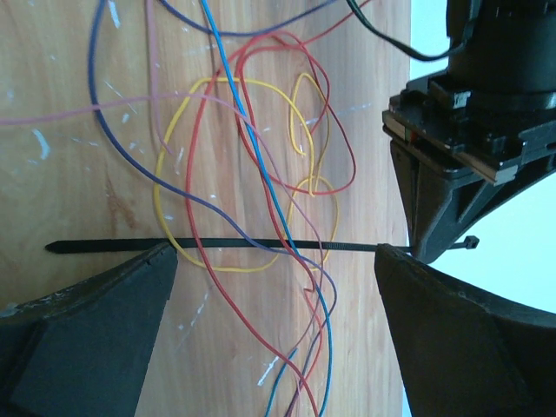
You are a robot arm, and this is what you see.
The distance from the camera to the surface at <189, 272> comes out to 0.167m.
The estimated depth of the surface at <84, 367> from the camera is 0.082m.
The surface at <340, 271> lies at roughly 0.331m from the camera.
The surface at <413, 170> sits 0.177m from the camera.
